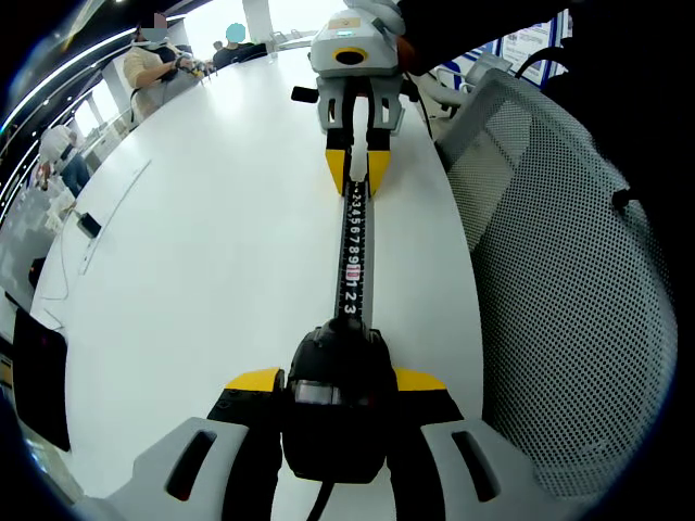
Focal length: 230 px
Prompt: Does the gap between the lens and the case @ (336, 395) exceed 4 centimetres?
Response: yes

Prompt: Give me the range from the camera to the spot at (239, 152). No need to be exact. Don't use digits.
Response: thirty-one centimetres

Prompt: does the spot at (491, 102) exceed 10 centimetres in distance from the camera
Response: yes

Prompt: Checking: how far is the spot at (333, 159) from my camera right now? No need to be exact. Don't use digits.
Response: twenty-one centimetres

